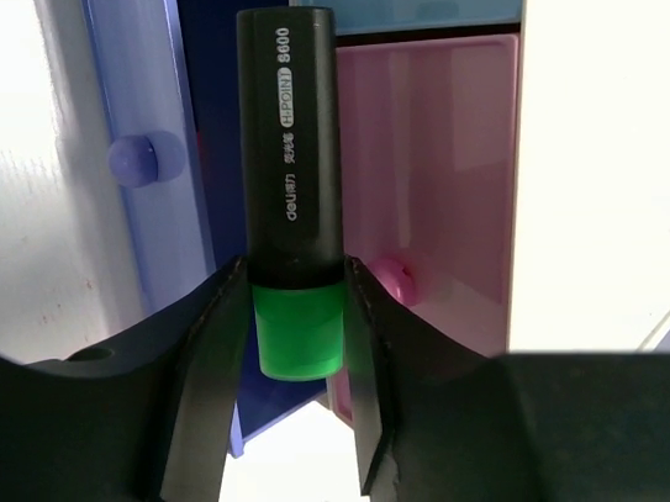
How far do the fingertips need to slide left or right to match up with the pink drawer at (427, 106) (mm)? 35 right
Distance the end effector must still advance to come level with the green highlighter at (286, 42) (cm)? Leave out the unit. 3
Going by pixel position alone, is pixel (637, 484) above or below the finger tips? below
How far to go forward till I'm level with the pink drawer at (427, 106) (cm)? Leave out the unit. 2
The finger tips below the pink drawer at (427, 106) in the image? yes
